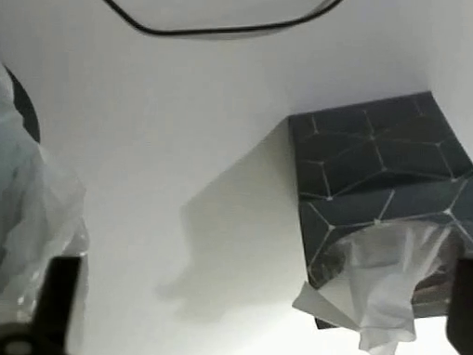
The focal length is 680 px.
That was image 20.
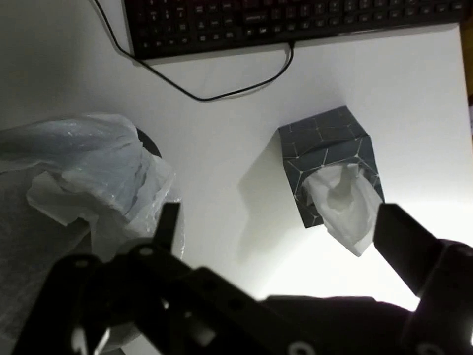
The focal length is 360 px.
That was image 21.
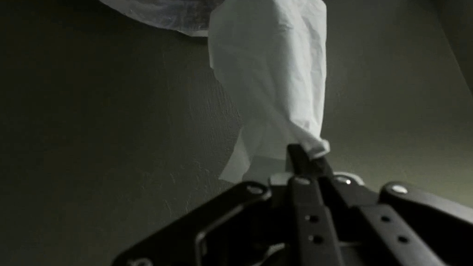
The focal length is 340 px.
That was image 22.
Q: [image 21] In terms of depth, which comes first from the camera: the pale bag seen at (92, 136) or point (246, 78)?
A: the pale bag seen at (92, 136)
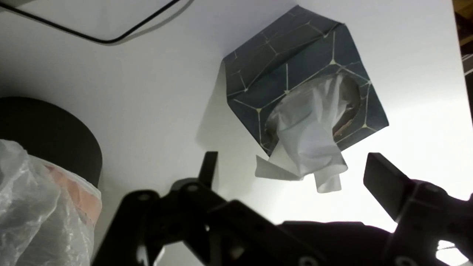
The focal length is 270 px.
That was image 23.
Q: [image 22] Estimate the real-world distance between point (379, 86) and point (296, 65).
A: roughly 26.1 inches
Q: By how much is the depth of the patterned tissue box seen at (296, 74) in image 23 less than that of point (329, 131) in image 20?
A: 11.8 inches
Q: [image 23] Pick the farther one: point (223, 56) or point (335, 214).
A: point (335, 214)
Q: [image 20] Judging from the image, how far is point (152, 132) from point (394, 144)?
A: roughly 7.5 inches
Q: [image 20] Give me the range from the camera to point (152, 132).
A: roughly 22.1 inches
